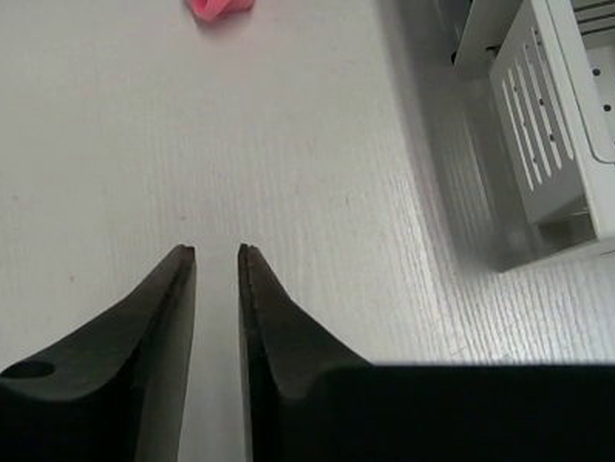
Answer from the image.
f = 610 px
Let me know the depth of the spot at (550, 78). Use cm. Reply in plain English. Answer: Maybe 18.4 cm.
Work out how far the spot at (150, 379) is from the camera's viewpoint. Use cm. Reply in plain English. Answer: The camera is 8.1 cm from the spot at (150, 379).
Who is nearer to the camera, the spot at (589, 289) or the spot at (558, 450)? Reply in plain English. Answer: The spot at (558, 450) is in front.
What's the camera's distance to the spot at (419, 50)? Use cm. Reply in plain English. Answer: Maybe 32.3 cm.
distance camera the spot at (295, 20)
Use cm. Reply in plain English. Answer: 33.3 cm or so.
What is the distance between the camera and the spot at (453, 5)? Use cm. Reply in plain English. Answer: 32.5 cm or so.
